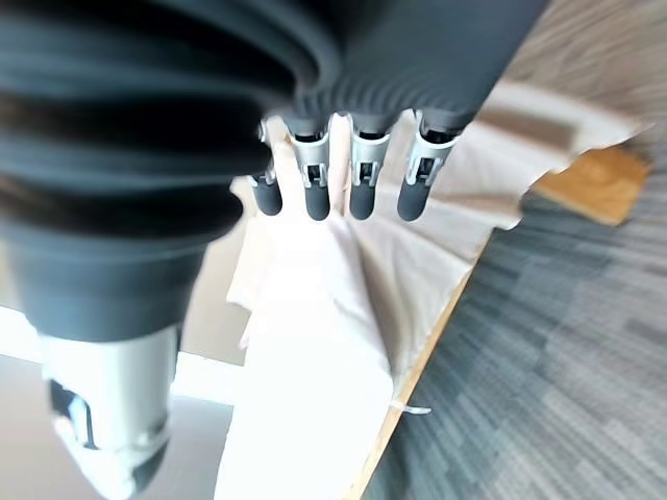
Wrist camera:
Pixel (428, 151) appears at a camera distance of 0.122m.
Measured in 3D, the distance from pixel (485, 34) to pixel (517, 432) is 0.838m.
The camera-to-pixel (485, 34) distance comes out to 0.067m.
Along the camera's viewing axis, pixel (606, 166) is 0.583m out.
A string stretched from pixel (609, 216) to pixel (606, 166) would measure 0.096m.
